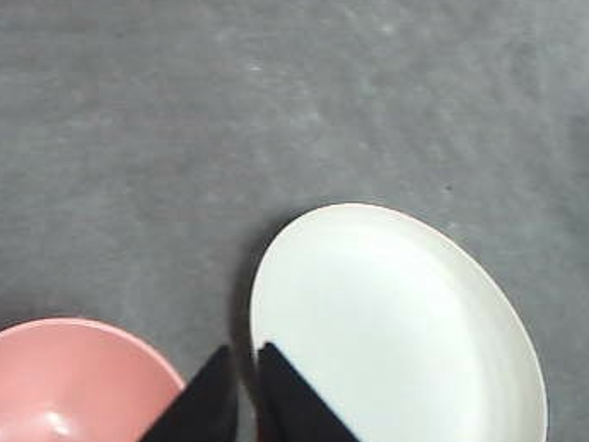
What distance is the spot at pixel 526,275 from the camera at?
0.60 metres
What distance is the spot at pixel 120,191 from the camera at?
0.47 metres
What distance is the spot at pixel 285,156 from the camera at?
0.55 metres
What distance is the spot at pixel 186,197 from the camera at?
0.49 metres
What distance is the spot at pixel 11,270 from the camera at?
0.41 metres
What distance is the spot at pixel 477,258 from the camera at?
0.58 metres
